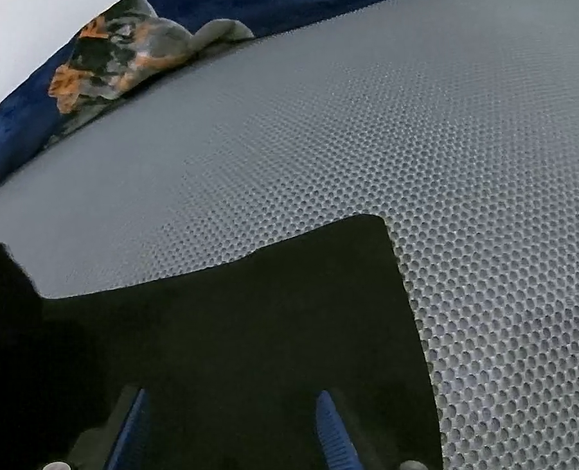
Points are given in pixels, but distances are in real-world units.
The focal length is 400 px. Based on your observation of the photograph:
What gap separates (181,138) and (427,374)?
30.3cm

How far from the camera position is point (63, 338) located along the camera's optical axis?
0.23 meters

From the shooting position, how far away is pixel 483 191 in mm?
206

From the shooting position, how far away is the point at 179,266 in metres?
0.26

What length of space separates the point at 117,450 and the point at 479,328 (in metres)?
0.15

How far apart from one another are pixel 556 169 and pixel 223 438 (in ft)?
0.77

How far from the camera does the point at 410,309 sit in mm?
179

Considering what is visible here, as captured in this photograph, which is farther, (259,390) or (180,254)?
(180,254)

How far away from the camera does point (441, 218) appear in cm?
20.5

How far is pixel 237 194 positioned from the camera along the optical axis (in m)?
0.28

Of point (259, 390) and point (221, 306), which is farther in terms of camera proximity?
point (221, 306)

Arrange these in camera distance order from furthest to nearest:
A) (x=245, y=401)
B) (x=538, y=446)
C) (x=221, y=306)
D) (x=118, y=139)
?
(x=118, y=139) > (x=221, y=306) > (x=245, y=401) > (x=538, y=446)

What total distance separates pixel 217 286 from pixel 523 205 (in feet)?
0.59

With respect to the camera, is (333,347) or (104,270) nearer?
(333,347)

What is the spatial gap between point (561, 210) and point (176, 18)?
0.43 m

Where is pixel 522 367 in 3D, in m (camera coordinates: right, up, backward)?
(0.103, -0.052, -0.145)

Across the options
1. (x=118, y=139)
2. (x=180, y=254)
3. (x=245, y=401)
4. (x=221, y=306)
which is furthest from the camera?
(x=118, y=139)

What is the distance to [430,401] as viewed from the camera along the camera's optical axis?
0.489 ft

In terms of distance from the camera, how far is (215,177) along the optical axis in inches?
11.88

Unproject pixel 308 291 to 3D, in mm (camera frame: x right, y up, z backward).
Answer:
(10, -29, -204)

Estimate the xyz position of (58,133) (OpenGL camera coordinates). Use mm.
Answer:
(-337, 166, -515)

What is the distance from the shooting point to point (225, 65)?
43.1cm

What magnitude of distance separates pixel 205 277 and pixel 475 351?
157 millimetres
